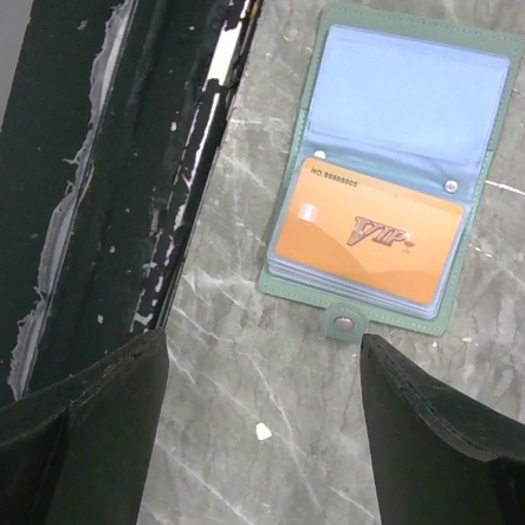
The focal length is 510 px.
the orange card long side (cm) = 8.6
the orange card breadth (cm) = 5.4
the orange card @ x=369, y=231 to the card holder @ x=412, y=76 straight line (cm) = 8.2
